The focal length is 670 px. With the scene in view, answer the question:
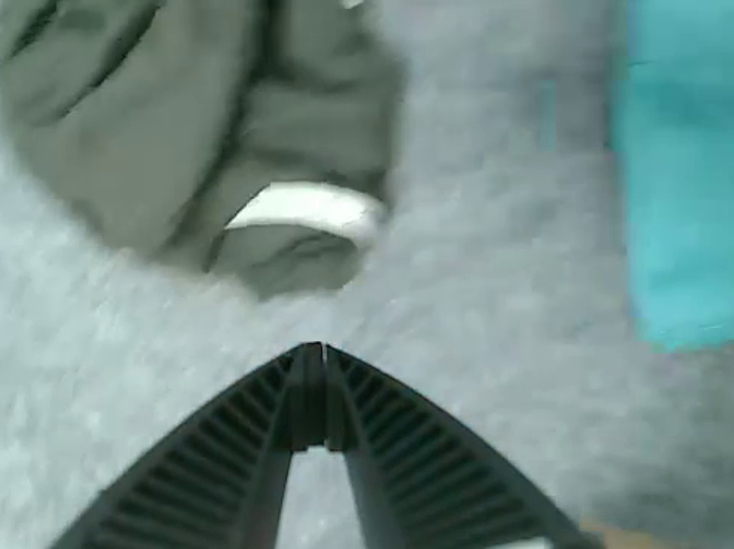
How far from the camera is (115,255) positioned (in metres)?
0.249

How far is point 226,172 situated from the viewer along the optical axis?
0.217 metres

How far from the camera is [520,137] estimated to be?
22.2 cm

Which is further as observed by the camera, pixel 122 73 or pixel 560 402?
pixel 560 402

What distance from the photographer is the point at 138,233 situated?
0.210 m

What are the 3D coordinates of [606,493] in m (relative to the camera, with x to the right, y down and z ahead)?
(0.083, 0.076, 0.237)

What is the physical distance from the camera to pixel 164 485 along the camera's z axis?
92mm

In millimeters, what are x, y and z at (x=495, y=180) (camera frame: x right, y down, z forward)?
(43, -32, 226)

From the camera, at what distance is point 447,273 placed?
0.234m

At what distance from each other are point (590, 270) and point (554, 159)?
0.040 metres

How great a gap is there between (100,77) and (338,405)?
13.3cm

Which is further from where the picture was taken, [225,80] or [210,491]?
[225,80]

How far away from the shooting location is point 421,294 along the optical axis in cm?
23.7

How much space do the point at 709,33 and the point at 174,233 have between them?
179mm

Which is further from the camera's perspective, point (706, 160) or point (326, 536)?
point (326, 536)

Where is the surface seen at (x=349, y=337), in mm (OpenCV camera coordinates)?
(-6, 23, 243)

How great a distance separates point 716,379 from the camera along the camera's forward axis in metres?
0.229

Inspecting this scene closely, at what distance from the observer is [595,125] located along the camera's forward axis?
0.717 feet

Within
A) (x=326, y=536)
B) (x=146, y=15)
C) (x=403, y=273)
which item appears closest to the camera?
(x=146, y=15)

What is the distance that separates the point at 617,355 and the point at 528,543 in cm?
16.4

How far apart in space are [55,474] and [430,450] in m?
0.223

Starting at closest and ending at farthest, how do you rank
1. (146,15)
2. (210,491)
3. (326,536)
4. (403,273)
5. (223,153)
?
(210,491) → (146,15) → (223,153) → (403,273) → (326,536)

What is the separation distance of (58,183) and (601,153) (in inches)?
6.85
